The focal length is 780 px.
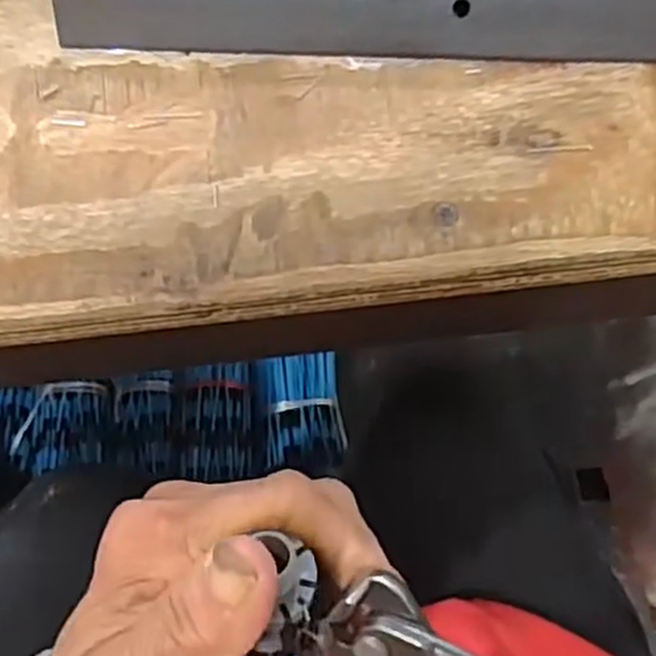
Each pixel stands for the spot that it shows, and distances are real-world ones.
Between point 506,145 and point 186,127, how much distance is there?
0.350 ft

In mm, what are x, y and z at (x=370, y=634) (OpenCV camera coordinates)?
(11, 76, 189)

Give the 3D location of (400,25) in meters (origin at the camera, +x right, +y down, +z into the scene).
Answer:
(0.024, -0.101, 0.273)

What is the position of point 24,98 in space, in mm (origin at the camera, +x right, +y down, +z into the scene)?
(-103, -77, 276)

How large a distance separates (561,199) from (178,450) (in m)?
0.74

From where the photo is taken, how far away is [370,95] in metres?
0.27

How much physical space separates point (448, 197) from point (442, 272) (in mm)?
26

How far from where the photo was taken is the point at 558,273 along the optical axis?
254 millimetres

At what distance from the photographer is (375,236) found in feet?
0.82

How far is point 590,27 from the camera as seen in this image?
0.27 m

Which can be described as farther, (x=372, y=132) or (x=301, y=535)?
(x=372, y=132)

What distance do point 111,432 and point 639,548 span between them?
1.997 feet

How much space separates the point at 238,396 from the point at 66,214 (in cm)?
71.0

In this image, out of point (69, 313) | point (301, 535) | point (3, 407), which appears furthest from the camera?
point (3, 407)

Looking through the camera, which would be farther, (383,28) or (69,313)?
(383,28)

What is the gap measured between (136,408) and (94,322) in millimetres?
739

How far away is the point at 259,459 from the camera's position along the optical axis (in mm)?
944

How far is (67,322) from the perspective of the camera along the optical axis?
244mm

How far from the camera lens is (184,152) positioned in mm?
267

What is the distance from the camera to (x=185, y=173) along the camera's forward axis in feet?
0.86

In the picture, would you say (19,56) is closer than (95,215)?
No

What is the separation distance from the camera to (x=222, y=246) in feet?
0.81

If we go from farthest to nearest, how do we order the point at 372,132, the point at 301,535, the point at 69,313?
the point at 372,132, the point at 69,313, the point at 301,535
